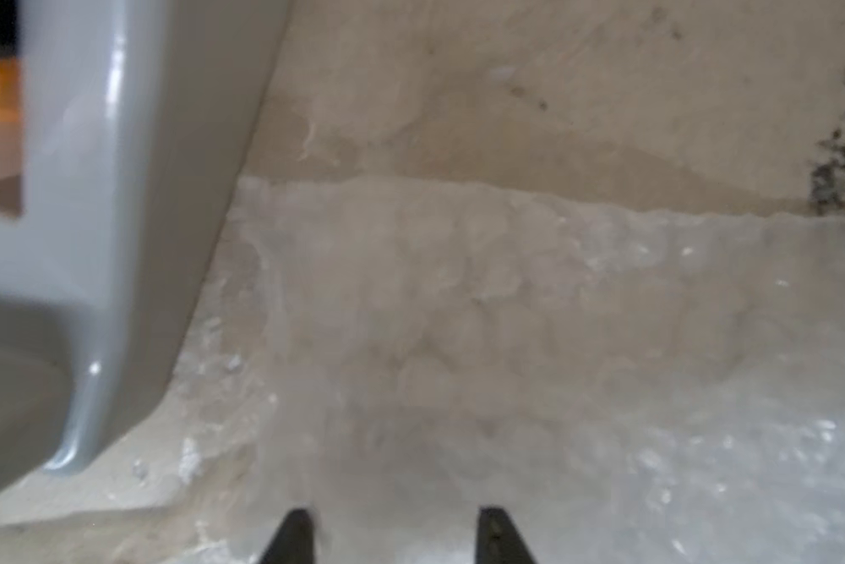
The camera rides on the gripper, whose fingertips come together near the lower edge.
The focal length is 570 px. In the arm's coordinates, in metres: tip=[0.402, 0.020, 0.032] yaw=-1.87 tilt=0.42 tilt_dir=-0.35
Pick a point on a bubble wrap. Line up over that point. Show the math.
Bubble wrap: at (836, 450)
Where the gripper would land: (390, 487)
Error right in the image ~ 0.091 m
Error up in the image ~ 0.007 m
Image right, in the arm's axes = (cos(yaw), sin(yaw)) = (cos(-1.87), sin(-1.87)) = (-0.295, -0.956)
Image up, in the arm's axes = (-sin(yaw), cos(yaw)) = (0.956, -0.295)
Move = error right * image right + error up * image up = 0.091 * (-0.295, -0.956) + 0.007 * (0.956, -0.295) = (-0.020, -0.089) m
Goal = tip + move = (0.402, 0.020) + (-0.020, -0.089) = (0.382, -0.069) m
Length of the move = sqrt((-0.020)**2 + (-0.089)**2) = 0.091 m
Lined up before the move (within 0.02 m)? 0.091 >= 0.02, so no
